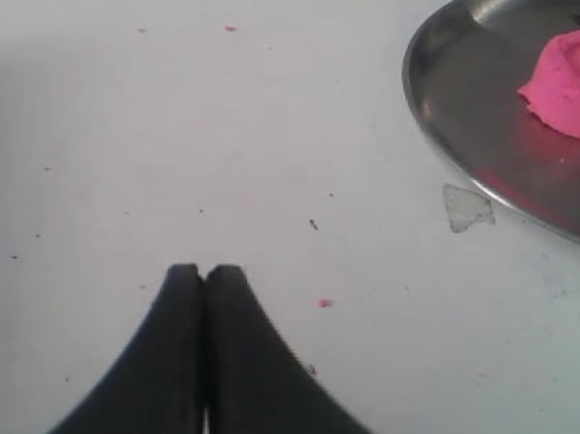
Input: Relative to where the hand is now, is the plate at (447, 114) left or right?
Output: right
Input: how far forward must the claw go to be level with the plate at (447, 114)
Say it as you would aloud.
Output: ten inches
